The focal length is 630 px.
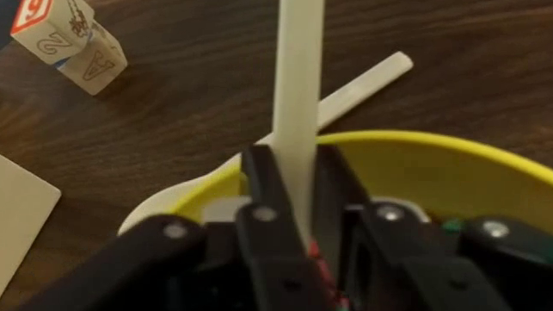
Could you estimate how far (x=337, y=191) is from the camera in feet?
0.48

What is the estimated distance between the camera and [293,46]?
0.528 ft

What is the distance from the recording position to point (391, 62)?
26.6 cm

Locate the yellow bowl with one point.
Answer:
(428, 174)

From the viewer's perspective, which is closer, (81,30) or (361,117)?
(361,117)

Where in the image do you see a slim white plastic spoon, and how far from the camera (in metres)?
[303,33], 0.161 metres

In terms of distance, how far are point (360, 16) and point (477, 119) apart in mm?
78

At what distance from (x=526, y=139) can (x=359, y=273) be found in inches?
4.61

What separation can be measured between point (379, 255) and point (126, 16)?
0.999 feet

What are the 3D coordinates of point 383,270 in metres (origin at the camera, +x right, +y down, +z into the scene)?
(0.018, 0.020, 0.118)

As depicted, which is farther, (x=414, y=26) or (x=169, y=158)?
(x=169, y=158)

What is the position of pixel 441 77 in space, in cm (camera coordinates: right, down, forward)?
(6.2, -3.1, 25.5)

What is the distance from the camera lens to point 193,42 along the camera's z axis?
33.9 cm

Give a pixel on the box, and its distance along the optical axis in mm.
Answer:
(16,201), 310 mm

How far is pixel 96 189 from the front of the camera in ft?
1.05

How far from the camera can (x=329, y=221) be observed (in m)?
0.15

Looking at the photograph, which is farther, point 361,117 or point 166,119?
point 166,119

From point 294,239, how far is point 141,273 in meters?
0.03

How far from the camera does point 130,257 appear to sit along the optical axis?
0.11 meters

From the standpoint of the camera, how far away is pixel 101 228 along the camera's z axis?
30.6cm
